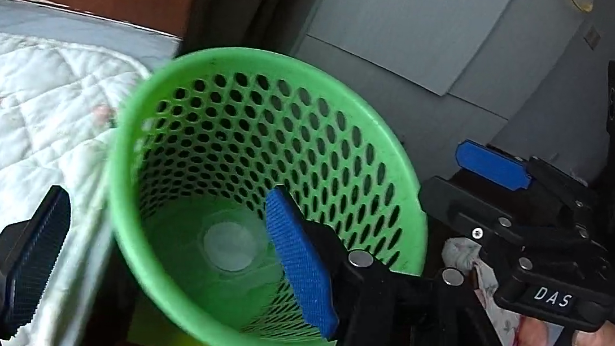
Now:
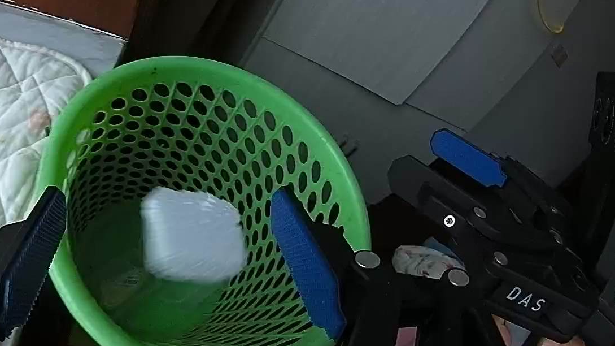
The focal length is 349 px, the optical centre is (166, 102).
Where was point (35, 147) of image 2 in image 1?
[100, 139]
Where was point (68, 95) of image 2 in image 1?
[130, 89]
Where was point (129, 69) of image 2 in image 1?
[189, 60]
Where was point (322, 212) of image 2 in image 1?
[378, 193]
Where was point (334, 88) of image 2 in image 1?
[378, 82]
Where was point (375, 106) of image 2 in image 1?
[420, 98]
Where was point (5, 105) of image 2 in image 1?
[68, 101]
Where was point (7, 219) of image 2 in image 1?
[74, 207]
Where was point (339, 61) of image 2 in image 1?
[382, 54]
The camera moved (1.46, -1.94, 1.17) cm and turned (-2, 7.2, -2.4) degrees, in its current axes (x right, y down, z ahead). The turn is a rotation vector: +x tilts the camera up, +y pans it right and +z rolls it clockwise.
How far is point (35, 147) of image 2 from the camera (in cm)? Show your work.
Same point in image 1: (100, 139)
Lens distortion: too large to triangulate
Estimated depth ≈ 26.8 cm
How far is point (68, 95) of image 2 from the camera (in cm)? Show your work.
Same point in image 1: (130, 89)
Lens distortion: small
Without the rotation = (130, 89) rotated by (2, -7.2, 2.4) degrees = (86, 74)
Parallax in y = 74 − 95 = -21 px
Pixels from centre = 74 − 102 = -28 px
Depth = (focal length × move down − pixels from centre × move ahead) / parallax = (349 × (-1.94) − (-28) × 1.17) / (-21) = (-677.06 − (-32.76)) / (-21) = -644.3 / (-21) = 30.7 cm
